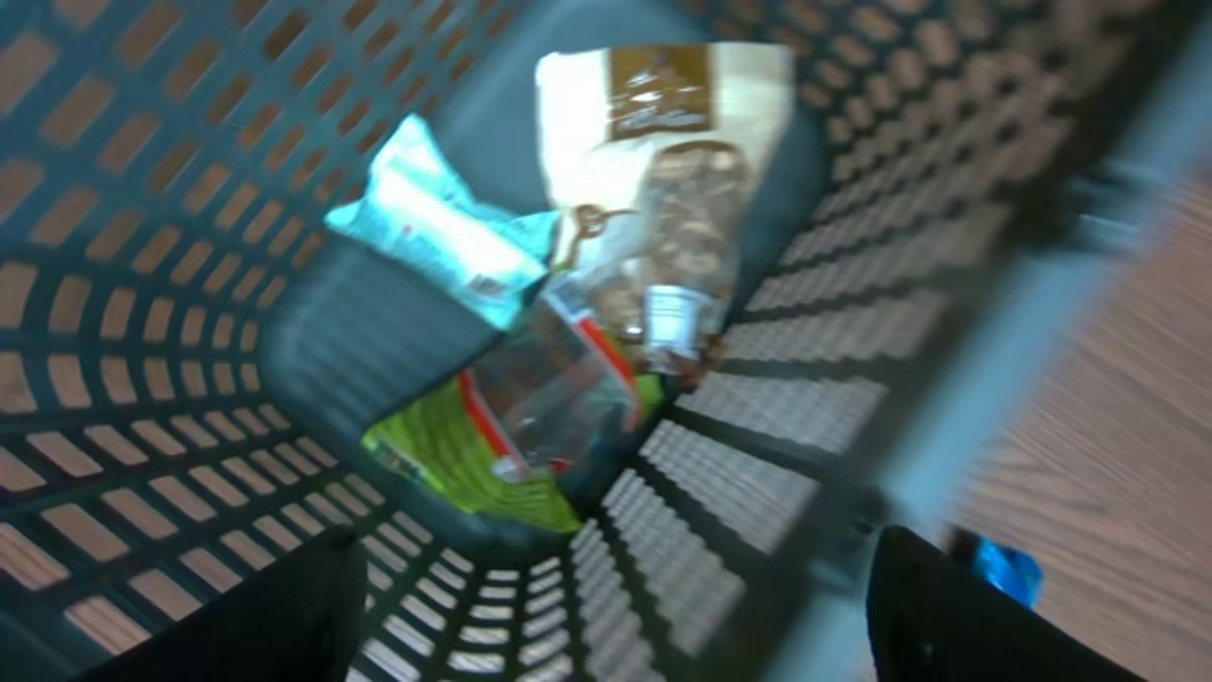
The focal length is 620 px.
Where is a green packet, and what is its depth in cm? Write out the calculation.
Location: (550, 398)
Endpoints: (447, 500), (621, 353)
Size in the image = √((621 - 447)² + (500 - 353)²) = 228 px
Actual size ≈ 12.9 cm
Depth = focal length × actual size / size in the image = 620 × 12.9 / 228 = 35.1 cm
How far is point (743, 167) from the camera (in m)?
0.379
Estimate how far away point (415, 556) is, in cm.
32.6
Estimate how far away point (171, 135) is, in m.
0.244
